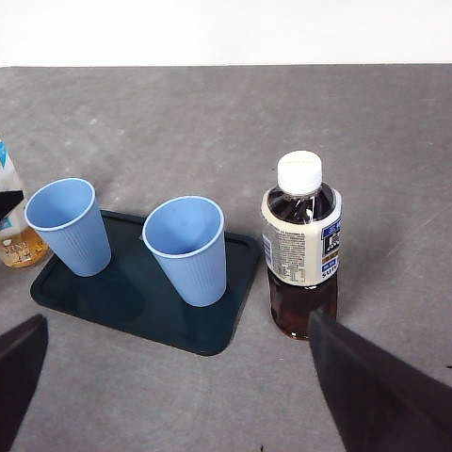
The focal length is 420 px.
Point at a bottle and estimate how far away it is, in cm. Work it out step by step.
Position in the image: (300, 209)
Opposite edges: (264, 244), (338, 244)
Size in the image = 338 - 264 = 74 px
Real size ≈ 5.7 cm
Depth = focal length * real size / size in the image = 420 * 5.7 / 74 = 32.4 cm
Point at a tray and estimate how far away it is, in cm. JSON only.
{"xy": [131, 298], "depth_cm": 49.9}
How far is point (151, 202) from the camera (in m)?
0.604
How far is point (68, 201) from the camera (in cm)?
51.6
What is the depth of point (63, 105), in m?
0.832
